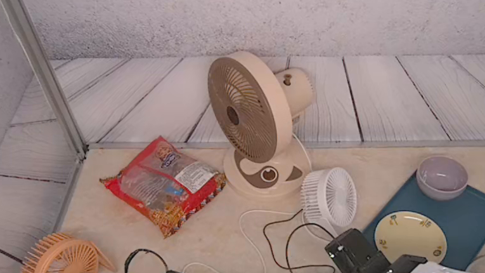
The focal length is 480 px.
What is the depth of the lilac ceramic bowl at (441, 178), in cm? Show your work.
Edge pixels: (414, 178), (468, 178)
Real size ~ 12.1 cm
Size in pixels = 468 - 414 = 54 px
Distance from the camera = focal length * real size / size in pixels = 480 * 12.1 / 54 = 107.6 cm
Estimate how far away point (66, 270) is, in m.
0.895
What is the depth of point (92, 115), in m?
1.205
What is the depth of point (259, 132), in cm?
96.3
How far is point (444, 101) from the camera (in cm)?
118.1
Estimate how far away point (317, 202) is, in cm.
97.9
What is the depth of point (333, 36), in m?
1.046
